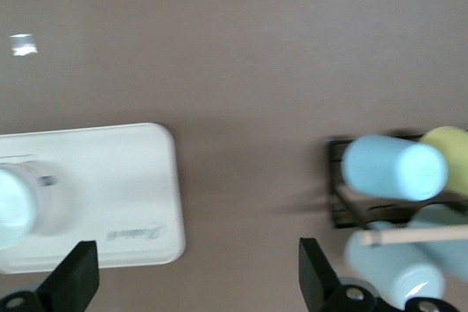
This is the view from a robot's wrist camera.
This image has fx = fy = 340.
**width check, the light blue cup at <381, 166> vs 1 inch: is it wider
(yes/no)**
yes

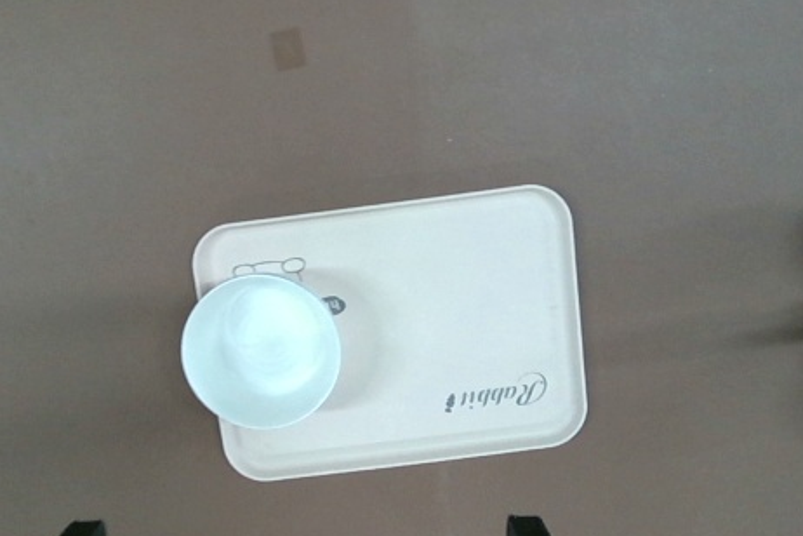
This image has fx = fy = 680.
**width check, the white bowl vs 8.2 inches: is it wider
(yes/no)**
no

